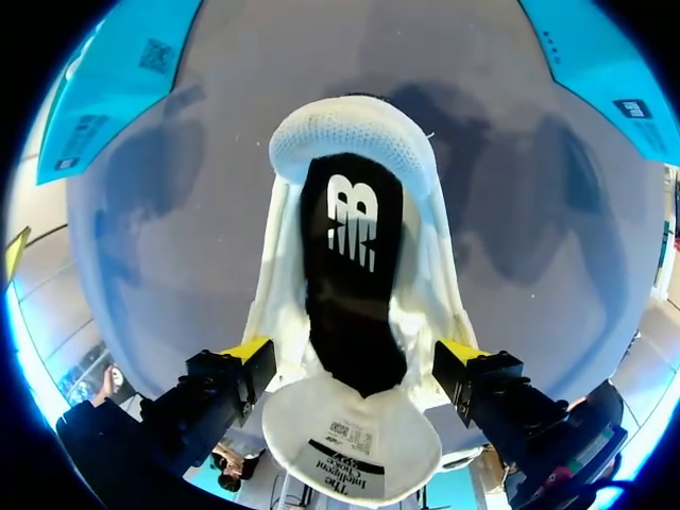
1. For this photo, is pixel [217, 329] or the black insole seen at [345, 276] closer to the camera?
The black insole seen at [345, 276]
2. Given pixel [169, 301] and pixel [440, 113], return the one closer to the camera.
Pixel [440, 113]
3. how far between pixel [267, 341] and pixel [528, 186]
230 mm
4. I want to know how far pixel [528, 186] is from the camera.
148 mm
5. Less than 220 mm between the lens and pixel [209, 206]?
Yes
